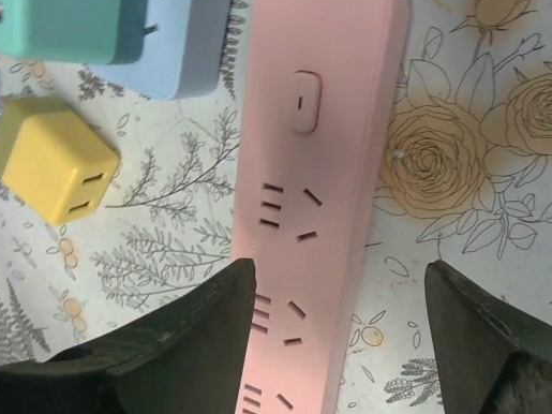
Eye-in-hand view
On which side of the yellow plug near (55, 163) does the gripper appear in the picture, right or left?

right

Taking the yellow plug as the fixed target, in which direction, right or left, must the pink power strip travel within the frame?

left

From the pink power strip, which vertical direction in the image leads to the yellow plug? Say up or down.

down

